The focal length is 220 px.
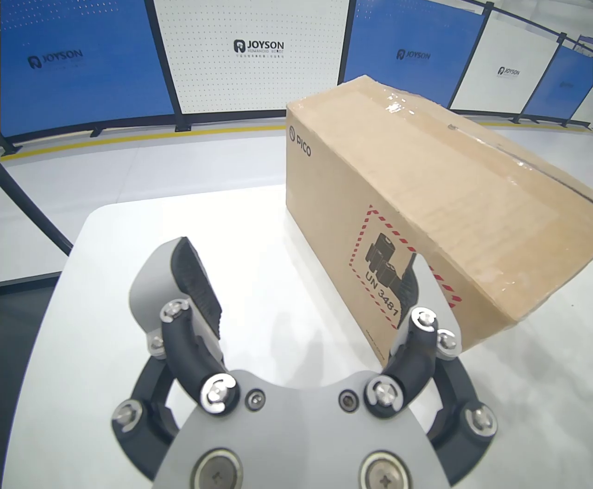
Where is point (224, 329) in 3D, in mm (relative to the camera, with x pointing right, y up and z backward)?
(-90, -98, -254)

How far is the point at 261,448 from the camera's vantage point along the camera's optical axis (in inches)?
1.96

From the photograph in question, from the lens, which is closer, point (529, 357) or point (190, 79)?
point (529, 357)

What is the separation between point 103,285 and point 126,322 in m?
0.070

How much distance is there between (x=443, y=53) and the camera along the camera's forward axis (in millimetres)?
2128

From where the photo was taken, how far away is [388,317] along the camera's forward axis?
0.203 metres

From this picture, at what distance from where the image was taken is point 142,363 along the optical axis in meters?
0.224

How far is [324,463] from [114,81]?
8.330 ft

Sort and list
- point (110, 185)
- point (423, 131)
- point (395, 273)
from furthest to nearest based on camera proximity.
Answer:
point (110, 185) > point (423, 131) > point (395, 273)

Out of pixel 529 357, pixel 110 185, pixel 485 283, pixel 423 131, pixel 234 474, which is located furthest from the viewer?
pixel 110 185

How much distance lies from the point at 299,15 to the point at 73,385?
246.4 cm

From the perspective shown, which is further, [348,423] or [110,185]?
[110,185]

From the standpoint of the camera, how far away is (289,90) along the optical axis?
6.785ft

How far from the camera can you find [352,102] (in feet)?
0.826

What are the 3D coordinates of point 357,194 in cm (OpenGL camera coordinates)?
(4.7, 4.3, -18.9)

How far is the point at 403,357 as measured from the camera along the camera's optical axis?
0.071 m

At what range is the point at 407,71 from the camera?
2200mm

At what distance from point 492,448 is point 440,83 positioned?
3.280 m

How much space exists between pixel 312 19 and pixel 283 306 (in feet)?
7.846

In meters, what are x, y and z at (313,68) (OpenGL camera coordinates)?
(0.099, 1.624, -1.973)

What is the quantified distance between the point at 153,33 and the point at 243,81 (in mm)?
719

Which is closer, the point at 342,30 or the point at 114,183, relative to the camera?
the point at 114,183

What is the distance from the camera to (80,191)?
4.475 feet
